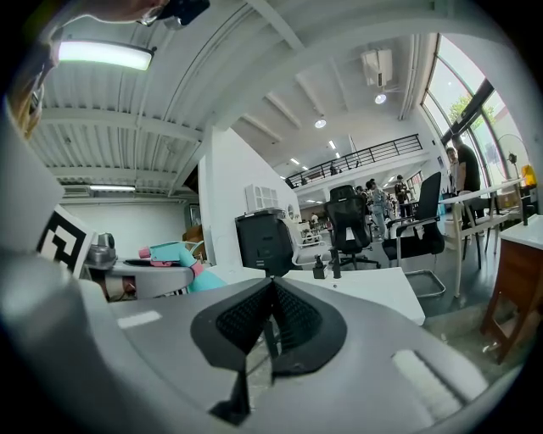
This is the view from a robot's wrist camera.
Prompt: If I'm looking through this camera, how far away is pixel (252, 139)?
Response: That's 20 feet.

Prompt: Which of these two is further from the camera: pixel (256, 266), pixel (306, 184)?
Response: Probably pixel (306, 184).

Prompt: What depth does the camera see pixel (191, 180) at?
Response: About 10 feet.

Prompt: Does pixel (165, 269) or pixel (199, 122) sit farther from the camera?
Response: Pixel (199, 122).

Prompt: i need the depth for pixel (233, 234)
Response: 5 feet or so.

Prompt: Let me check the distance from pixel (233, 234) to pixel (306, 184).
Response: Looks like 18 feet.

